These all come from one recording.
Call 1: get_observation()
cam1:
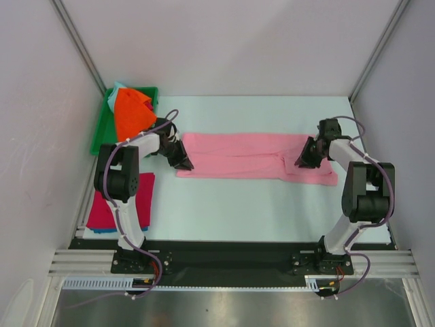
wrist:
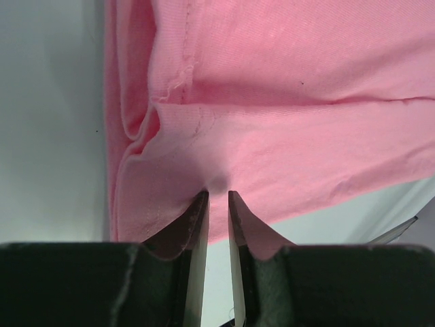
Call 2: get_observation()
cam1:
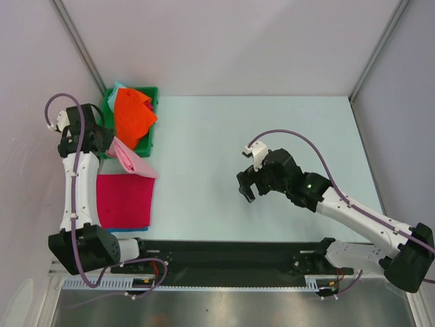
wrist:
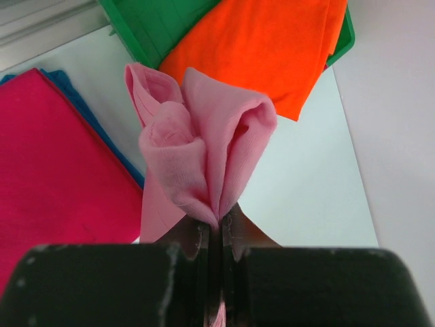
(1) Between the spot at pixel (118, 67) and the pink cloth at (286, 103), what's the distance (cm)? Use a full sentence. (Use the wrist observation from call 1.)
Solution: A string stretched from the spot at pixel (118, 67) to the pink cloth at (286, 103) would measure 8.0 cm.
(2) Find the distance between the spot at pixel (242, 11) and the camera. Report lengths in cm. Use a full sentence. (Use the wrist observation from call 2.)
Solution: The distance from the camera to the spot at pixel (242, 11) is 34.2 cm.
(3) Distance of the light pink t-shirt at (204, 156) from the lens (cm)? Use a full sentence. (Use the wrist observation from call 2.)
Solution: The light pink t-shirt at (204, 156) lies at roughly 10.7 cm from the camera.
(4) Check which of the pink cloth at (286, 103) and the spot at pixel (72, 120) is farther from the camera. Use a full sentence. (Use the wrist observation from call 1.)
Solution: Of the pink cloth at (286, 103) and the spot at pixel (72, 120), the camera is farther from the pink cloth at (286, 103).
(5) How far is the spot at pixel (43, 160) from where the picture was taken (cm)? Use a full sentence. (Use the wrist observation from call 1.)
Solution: The camera sees the spot at pixel (43, 160) at a depth of 9.3 cm.
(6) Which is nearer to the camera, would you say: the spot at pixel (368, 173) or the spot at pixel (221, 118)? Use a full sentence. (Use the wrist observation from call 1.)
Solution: Out of the spot at pixel (368, 173) and the spot at pixel (221, 118), closest to the camera is the spot at pixel (221, 118).
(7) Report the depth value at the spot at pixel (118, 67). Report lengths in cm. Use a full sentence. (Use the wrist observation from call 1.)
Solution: The camera is separated from the spot at pixel (118, 67) by 8.1 cm.
